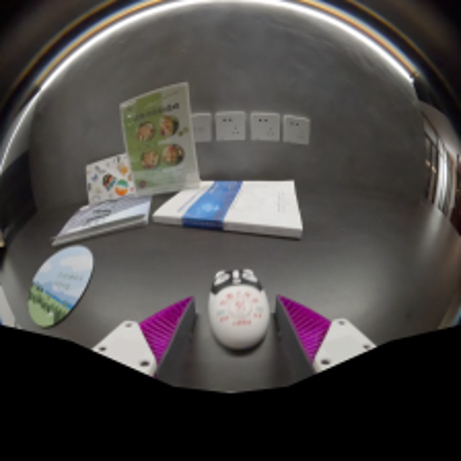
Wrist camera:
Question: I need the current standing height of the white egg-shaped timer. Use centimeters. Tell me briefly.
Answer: I'd say 3.5cm.

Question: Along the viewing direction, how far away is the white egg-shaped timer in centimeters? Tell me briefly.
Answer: Depth: 15.7cm.

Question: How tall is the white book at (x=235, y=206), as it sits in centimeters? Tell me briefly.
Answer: It stands 3.2cm high.

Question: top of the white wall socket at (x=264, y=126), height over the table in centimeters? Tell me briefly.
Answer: It reaches 22.8cm.

